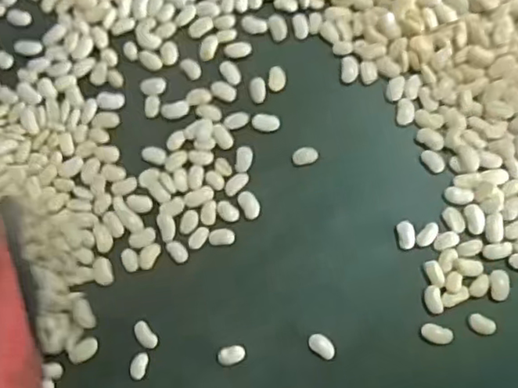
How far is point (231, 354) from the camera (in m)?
0.464
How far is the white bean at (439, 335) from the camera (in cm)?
46.0
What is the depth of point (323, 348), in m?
0.463
